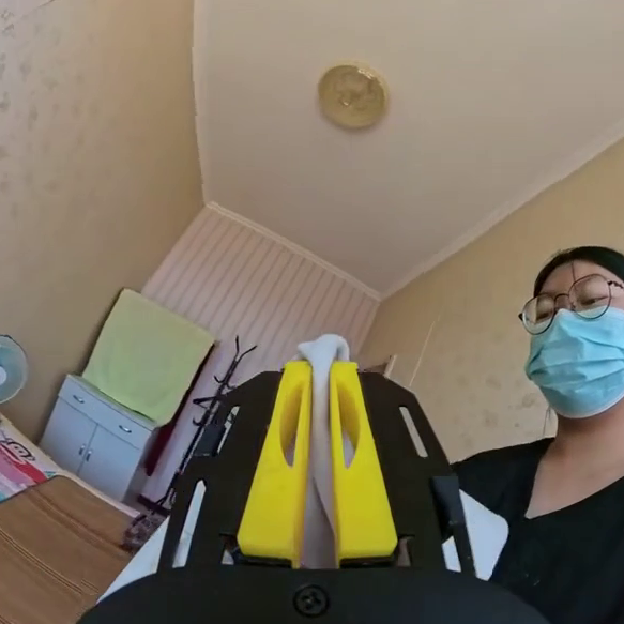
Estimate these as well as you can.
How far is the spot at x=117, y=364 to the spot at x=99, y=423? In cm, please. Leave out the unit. 55.0
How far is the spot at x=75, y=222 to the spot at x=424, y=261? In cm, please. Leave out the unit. 299.5
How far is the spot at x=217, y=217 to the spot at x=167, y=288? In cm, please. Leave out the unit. 102.9
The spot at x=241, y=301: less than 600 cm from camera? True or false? True.
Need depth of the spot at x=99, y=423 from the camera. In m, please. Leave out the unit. 2.035
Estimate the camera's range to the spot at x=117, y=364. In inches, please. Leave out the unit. 92.9
